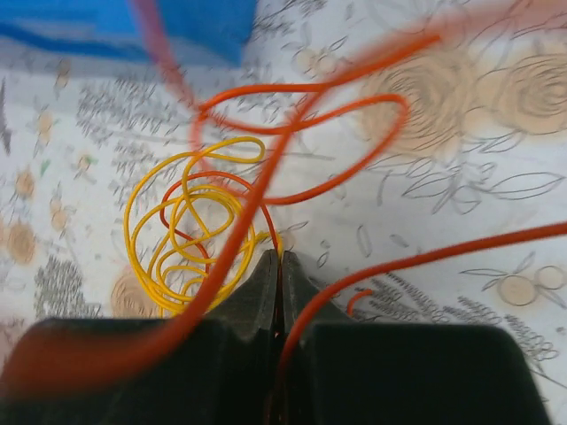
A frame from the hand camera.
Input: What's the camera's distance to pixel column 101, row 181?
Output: 19.6 cm
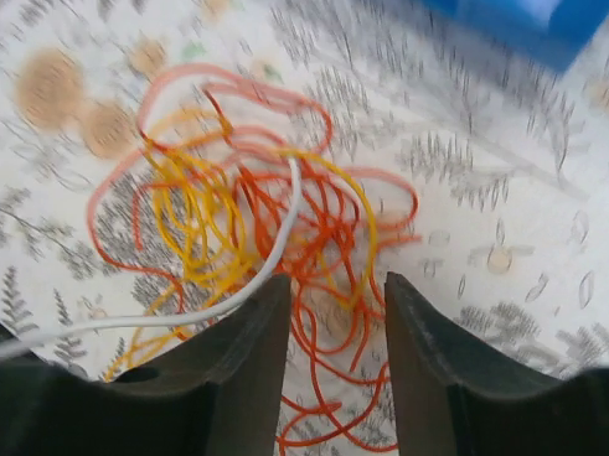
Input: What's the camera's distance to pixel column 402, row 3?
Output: 20.2 cm
